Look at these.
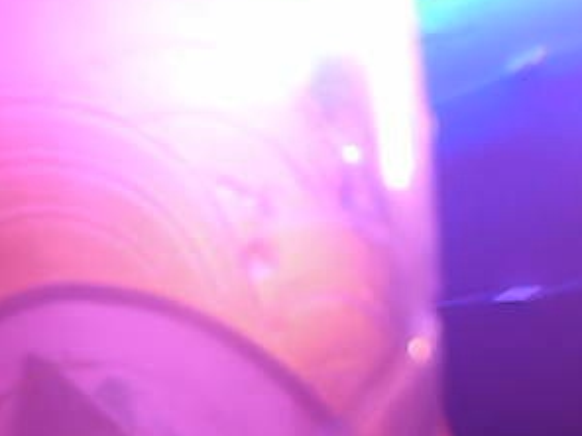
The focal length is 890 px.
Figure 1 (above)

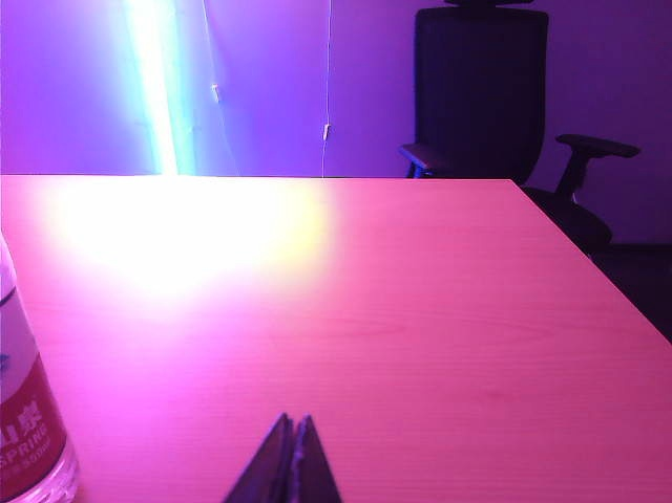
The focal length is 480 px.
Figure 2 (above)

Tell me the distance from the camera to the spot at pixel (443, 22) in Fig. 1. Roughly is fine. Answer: Approx. 173 cm.
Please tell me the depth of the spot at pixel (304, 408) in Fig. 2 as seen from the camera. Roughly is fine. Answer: Approx. 31 cm.
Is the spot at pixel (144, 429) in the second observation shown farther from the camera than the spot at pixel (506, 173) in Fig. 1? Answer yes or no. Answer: No.
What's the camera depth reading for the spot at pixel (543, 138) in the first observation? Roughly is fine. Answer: Approx. 169 cm.
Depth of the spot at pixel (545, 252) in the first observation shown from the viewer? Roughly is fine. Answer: Approx. 171 cm.
